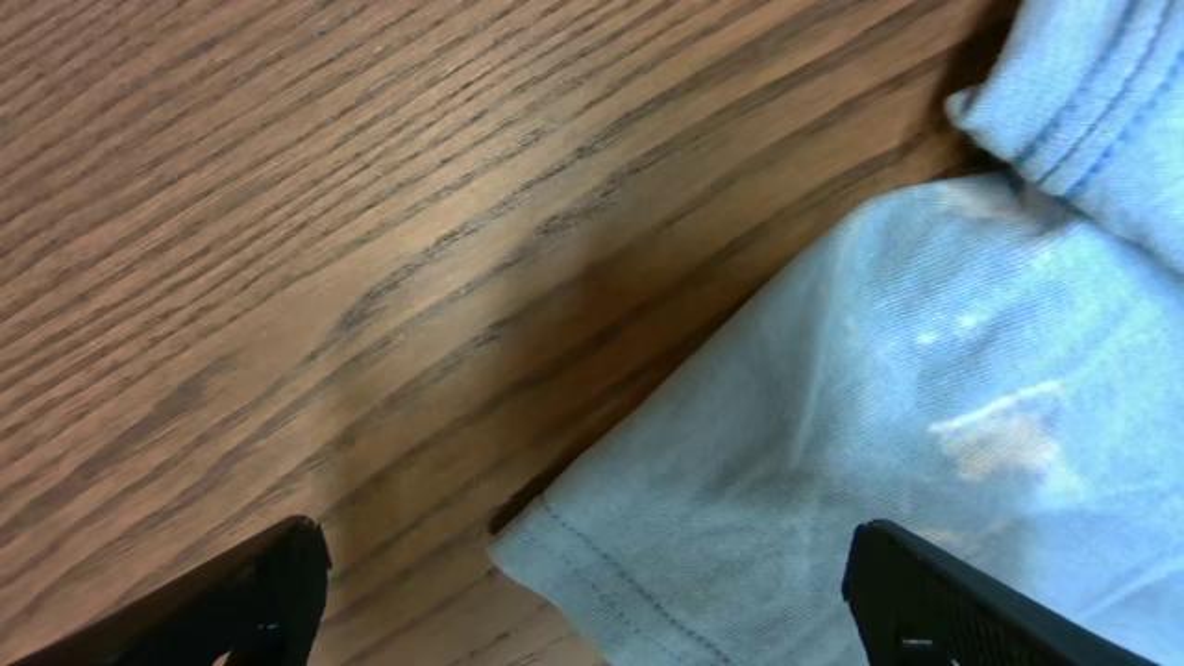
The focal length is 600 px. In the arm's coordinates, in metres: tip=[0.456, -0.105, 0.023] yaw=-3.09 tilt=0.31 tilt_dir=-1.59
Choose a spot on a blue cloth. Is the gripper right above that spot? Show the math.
Blue cloth: at (935, 387)
Going straight down, the gripper lands at: (583, 489)
Offset right in the picture ≈ 0.067 m
Offset up in the picture ≈ 0.023 m
Picture right, in the arm's axes = (cos(yaw), sin(yaw)) = (cos(-3.09), sin(-3.09)) = (-0.999, -0.052)
Picture up, in the arm's axes = (-sin(yaw), cos(yaw)) = (0.052, -0.999)
Move = offset right × picture right + offset up × picture up = 0.067 × (-0.999, -0.052) + 0.023 × (0.052, -0.999) = (-0.066, -0.026) m
New position = tip + move = (0.456, -0.105) + (-0.066, -0.026) = (0.390, -0.131) m
Length of the move = √((-0.066)² + (-0.026)²) = 0.071 m
Lined up (within 0.02 m)? 0.071 ≥ 0.02, so no
